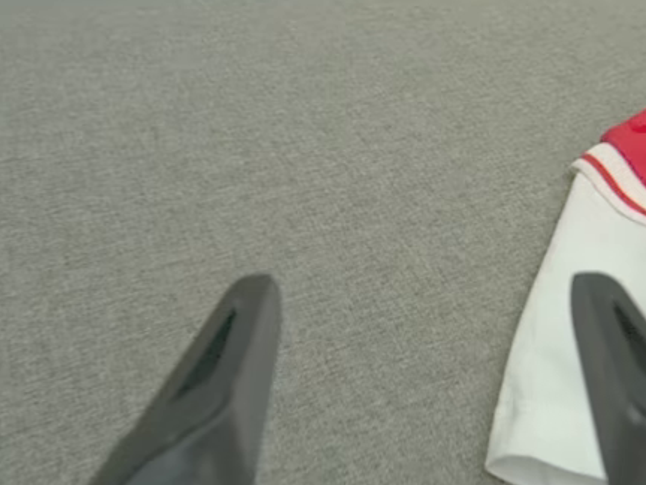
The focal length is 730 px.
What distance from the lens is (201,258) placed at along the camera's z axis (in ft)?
0.78

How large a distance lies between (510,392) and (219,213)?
0.11 metres

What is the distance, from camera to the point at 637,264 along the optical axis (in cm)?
22.0

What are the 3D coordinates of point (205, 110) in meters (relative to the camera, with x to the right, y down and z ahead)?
(-0.044, -0.051, 0.293)

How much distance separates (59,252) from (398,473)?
4.90 inches

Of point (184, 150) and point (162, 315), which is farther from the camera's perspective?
point (184, 150)

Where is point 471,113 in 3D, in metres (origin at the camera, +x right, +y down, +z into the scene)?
(0.061, -0.053, 0.293)

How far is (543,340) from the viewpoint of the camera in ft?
0.66

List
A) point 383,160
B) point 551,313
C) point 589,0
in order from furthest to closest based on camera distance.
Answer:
point 589,0 → point 383,160 → point 551,313

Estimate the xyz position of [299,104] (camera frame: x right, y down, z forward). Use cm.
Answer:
(-0.8, -5.5, 29.6)

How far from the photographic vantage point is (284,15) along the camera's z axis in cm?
35.9

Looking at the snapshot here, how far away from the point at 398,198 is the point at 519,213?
0.04 m

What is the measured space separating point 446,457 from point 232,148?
13.8cm

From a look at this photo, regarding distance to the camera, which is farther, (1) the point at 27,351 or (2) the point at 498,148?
(2) the point at 498,148

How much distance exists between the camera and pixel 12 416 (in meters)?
0.20

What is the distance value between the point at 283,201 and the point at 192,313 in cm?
5.4

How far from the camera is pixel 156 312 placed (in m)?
0.22

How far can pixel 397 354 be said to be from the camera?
212 millimetres

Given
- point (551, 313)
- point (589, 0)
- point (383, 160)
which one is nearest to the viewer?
point (551, 313)

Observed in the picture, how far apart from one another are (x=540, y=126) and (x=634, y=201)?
62 millimetres

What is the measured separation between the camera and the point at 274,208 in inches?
9.92

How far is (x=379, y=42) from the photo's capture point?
33.4 cm
